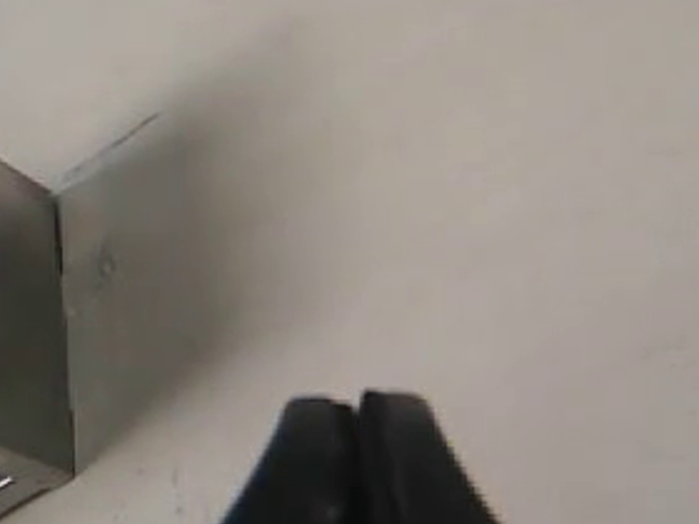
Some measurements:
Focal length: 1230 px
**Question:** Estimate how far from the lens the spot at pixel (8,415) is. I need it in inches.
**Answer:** The spot at pixel (8,415) has a depth from the camera of 13.3 in.

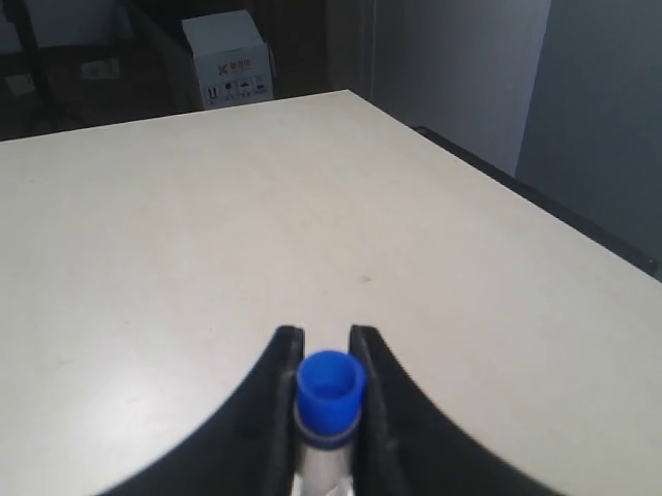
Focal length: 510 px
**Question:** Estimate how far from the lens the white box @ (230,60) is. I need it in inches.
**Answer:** The white box @ (230,60) has a depth from the camera of 53.1 in.

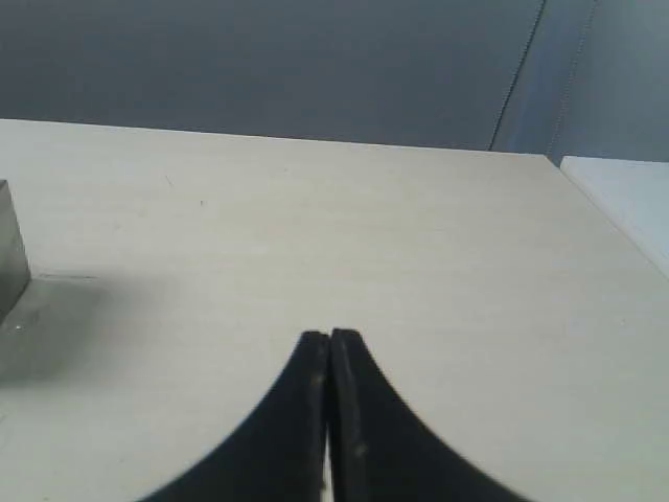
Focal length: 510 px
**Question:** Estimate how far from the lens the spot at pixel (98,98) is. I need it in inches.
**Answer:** The spot at pixel (98,98) has a depth from the camera of 35.8 in.

